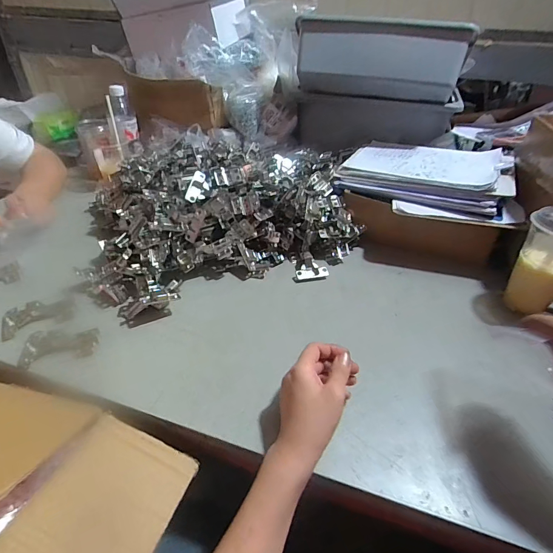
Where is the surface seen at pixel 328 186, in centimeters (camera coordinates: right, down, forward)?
(10.6, -18.3, 72.8)

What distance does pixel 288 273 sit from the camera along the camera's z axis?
661 mm

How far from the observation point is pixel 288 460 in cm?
34.4

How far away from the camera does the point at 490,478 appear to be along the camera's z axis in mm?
383

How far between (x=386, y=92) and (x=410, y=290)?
1.663 ft

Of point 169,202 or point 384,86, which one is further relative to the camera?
point 384,86

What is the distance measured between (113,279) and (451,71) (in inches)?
30.73

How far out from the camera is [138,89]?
96.2 centimetres

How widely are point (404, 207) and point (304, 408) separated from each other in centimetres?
44.7

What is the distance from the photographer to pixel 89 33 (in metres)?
1.21

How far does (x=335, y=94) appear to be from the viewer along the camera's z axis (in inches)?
34.43

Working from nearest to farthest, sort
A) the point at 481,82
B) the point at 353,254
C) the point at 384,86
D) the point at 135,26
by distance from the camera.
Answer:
the point at 353,254 < the point at 384,86 < the point at 135,26 < the point at 481,82

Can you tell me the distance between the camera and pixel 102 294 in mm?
573

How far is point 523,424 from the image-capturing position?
1.389 feet

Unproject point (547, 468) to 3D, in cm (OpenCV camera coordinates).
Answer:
(29.4, 20.8, 38.8)

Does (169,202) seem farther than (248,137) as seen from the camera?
No

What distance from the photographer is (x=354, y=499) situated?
0.38 m

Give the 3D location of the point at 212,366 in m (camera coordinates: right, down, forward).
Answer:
(-0.089, 0.125, 0.497)

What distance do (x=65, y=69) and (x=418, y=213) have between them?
1335 mm

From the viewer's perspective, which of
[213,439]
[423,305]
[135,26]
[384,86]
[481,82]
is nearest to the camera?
[213,439]

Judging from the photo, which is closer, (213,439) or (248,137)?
(213,439)

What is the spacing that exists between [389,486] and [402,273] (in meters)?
0.38

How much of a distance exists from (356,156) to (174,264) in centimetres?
49.1
